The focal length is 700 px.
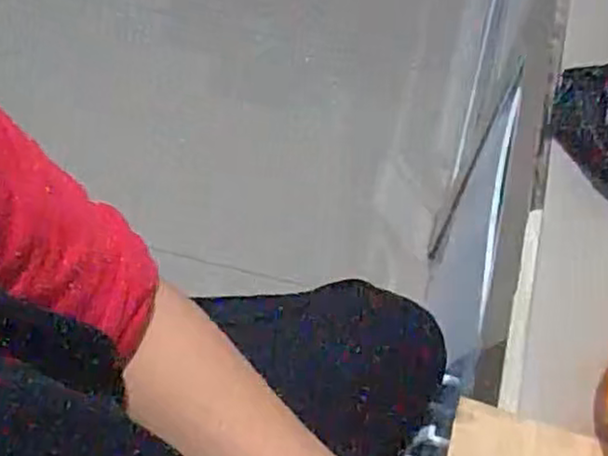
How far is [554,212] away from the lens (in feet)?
1.960

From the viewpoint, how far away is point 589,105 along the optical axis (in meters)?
0.602

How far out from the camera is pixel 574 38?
0.822 m

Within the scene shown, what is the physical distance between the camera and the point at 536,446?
1.524ft

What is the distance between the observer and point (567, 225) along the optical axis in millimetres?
595

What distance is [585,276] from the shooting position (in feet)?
1.952

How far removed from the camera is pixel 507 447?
0.464m

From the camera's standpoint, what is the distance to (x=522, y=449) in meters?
0.464

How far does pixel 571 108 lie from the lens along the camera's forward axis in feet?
1.990
